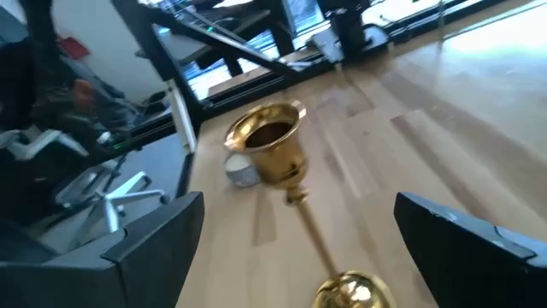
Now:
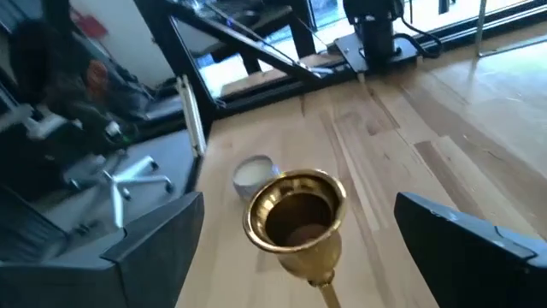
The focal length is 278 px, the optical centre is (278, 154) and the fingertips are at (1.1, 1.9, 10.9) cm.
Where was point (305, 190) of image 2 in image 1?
[275, 119]
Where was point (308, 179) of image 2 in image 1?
[276, 108]
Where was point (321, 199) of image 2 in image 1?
[287, 124]
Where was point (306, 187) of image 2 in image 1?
[276, 116]
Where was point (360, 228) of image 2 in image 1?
[344, 198]
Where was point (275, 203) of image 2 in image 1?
[253, 129]
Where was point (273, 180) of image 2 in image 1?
[250, 113]
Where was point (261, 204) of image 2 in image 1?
[241, 128]
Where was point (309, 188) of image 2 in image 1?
[278, 116]
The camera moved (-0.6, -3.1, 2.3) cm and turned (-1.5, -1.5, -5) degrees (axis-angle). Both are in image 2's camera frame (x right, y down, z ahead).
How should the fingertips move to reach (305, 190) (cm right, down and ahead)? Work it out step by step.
In image 1: (275, 119)
Lens distortion: small
With the camera's turn undone = (275, 119) rotated by (1.5, 1.5, 5) degrees = (286, 112)
Disparity in y = 112 - 190 = -78 px
Pixels from centre = 112 - 154 = -42 px
Depth = (focal length × move down - pixels from centre × move ahead) / disparity = (278 × (-3.1) - (-42) × 2.3) / (-78) = (-861.8 - (-96.6)) / (-78) = -765.2 / (-78) = 9.8 cm
Right of the camera = (x - centre x) × depth / focal length = (305 - 278) × 9.8 / 278 = 1.0 cm
Down from the camera = (y - centre y) × depth / focal length = (190 - 154) × 9.8 / 278 = 1.3 cm
Offset = (right, down, depth) - fingertips = (1.0, 1.3, 9.8) - (1.1, 1.9, 10.9) = (-0.1, -0.6, -1.1) cm
Between the fingers? yes
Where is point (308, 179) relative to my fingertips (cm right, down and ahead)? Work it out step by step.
In image 1: (276, 108)
Lens distortion: small
With the camera's turn undone = (276, 108) rotated by (1.5, 1.5, 5) degrees = (288, 101)
Disparity in y = 101 - 179 = -78 px
Pixels from centre = 101 - 154 = -53 px
Depth = (focal length × move down - pixels from centre × move ahead) / disparity = (278 × (-3.1) - (-53) × 2.3) / (-78) = (-861.8 - (-121.9)) / (-78) = -739.9 / (-78) = 9.5 cm
Right of the camera = (x - centre x) × depth / focal length = (308 - 278) × 9.5 / 278 = 1.0 cm
Down from the camera = (y - centre y) × depth / focal length = (179 - 154) × 9.5 / 278 = 0.9 cm
Offset = (right, down, depth) - fingertips = (1.0, 0.9, 9.5) - (1.1, 1.9, 10.9) = (-0.1, -1.0, -1.4) cm
Between the fingers? maybe
